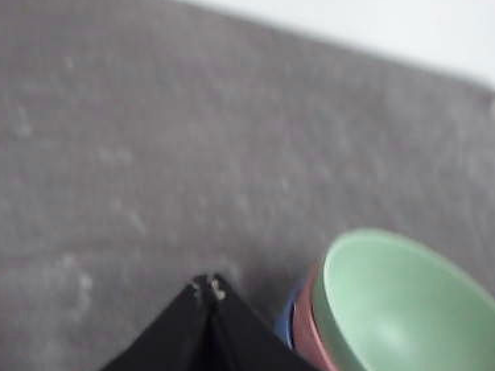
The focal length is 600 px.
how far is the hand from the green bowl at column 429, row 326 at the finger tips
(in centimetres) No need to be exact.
33 centimeters
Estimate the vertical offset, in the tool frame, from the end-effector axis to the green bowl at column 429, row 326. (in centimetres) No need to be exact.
down by 17 centimeters
